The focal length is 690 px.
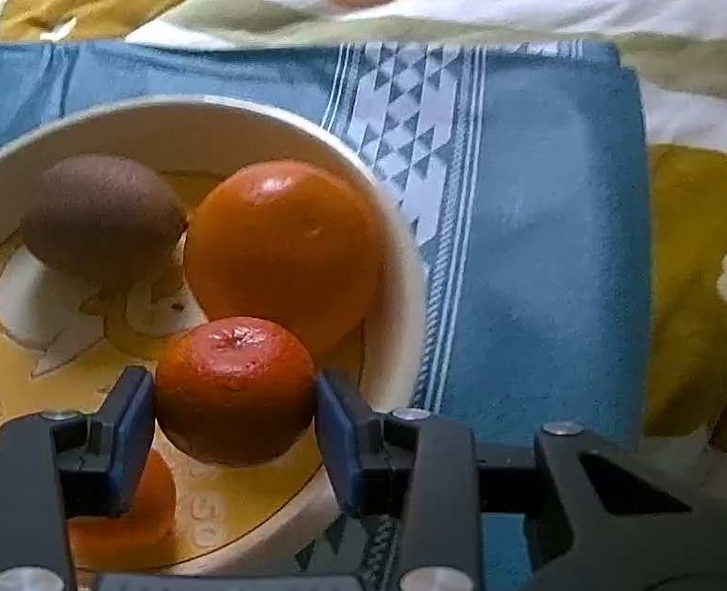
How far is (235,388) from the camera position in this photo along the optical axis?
135 mm

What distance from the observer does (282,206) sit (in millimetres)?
207

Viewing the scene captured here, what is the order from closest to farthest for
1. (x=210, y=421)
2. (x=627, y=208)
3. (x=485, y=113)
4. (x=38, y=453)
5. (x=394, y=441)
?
(x=38, y=453)
(x=394, y=441)
(x=210, y=421)
(x=627, y=208)
(x=485, y=113)

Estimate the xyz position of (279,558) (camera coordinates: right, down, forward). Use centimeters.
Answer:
(-1.8, 6.5, 16.4)

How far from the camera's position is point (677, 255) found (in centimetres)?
47.6

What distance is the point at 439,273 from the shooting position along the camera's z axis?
255 mm

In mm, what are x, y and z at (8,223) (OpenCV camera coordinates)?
(-147, -28, 263)

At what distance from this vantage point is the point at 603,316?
233mm

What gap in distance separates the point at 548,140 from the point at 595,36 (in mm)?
408

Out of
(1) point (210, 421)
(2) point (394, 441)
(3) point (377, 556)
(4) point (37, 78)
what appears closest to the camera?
(2) point (394, 441)

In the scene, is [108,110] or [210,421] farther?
[108,110]

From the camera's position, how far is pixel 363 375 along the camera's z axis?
0.222 metres

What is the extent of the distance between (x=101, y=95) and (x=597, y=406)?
270mm

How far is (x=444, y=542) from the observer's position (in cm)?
7.2

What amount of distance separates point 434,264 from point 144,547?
142 millimetres

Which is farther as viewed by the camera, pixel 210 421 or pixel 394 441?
pixel 210 421

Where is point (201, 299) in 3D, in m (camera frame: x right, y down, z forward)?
(-0.051, 0.002, 0.215)

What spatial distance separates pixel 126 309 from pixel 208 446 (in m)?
0.127

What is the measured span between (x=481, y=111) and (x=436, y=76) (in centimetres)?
3.1

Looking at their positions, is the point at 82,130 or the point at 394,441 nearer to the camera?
the point at 394,441

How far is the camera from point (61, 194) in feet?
0.774

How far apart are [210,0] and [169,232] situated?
547 millimetres

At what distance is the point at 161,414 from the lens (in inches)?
5.49
